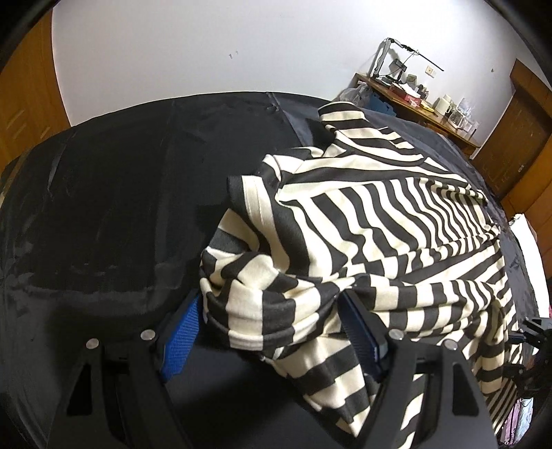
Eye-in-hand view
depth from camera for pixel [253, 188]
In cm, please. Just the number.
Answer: 12.6
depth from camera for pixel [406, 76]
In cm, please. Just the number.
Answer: 117.8
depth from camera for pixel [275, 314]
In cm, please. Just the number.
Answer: 9.6
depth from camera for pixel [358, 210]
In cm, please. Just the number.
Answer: 17.0
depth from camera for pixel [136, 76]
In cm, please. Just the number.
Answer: 84.0
